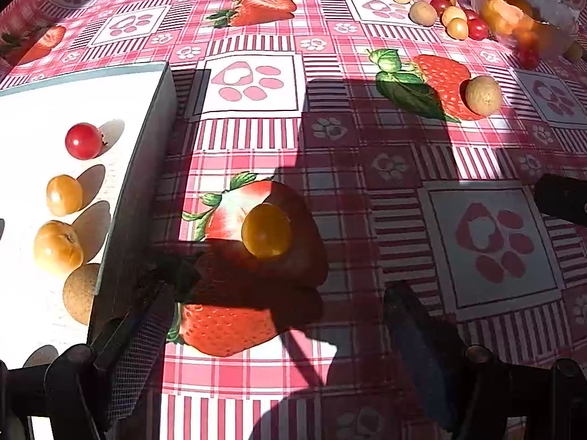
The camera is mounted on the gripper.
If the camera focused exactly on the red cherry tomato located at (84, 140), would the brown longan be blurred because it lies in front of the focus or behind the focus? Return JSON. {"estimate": "in front of the focus"}
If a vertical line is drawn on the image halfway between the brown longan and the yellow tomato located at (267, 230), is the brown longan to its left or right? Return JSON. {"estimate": "left"}
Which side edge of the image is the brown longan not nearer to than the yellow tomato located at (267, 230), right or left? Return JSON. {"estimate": "right"}
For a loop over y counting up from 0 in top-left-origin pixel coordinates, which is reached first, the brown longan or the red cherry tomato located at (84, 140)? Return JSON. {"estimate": "the red cherry tomato"}
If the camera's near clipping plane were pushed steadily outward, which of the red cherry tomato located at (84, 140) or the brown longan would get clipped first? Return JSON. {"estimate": "the brown longan"}
